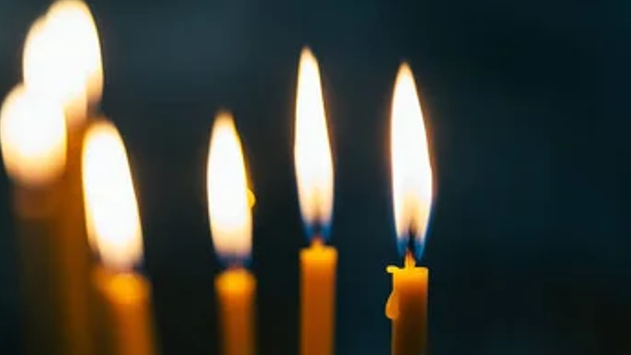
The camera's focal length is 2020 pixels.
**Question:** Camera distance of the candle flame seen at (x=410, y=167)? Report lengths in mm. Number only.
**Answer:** 351

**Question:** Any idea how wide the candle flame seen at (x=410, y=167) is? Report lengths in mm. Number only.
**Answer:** 7

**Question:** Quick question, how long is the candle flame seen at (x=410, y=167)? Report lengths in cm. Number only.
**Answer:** 3.4

